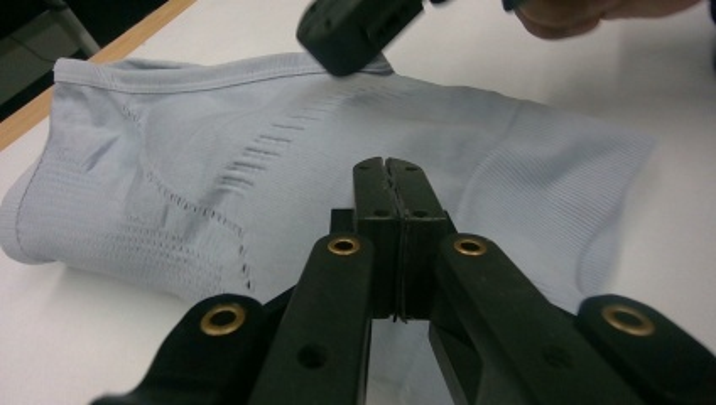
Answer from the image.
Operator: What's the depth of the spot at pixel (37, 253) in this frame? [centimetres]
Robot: 17.5 centimetres.
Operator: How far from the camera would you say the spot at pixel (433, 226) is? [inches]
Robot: 3.0 inches.
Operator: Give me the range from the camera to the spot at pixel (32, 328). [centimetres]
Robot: 18.6 centimetres.
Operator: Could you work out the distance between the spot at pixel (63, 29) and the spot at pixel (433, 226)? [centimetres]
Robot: 181.2 centimetres.
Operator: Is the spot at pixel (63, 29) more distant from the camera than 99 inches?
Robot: No.
